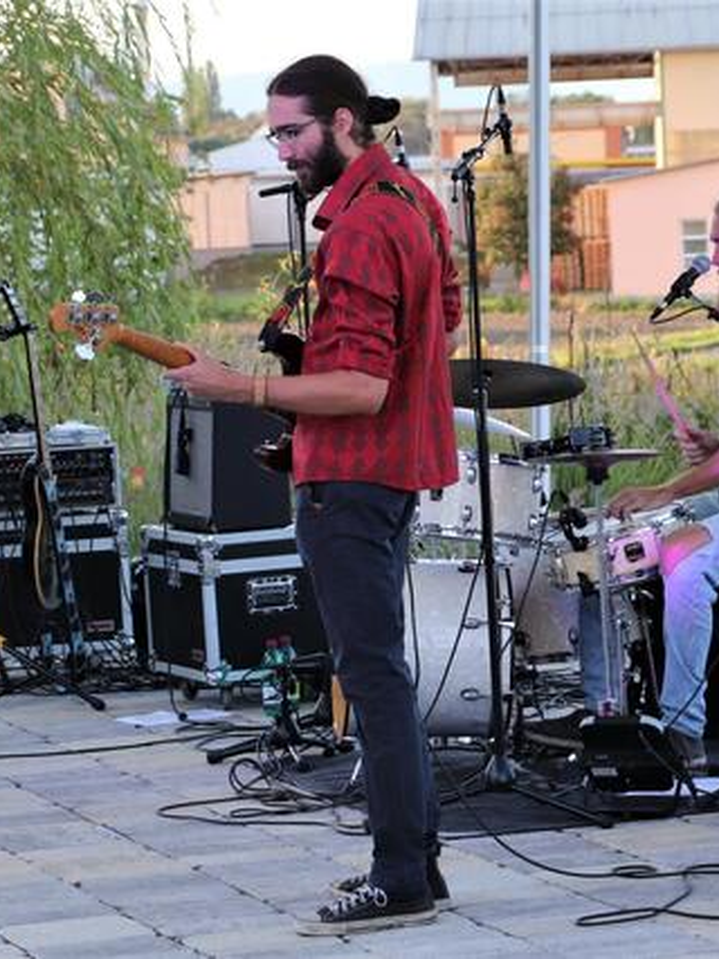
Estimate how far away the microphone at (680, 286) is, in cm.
840.0
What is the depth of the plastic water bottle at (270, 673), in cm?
989.1
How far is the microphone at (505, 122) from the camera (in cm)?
848.6
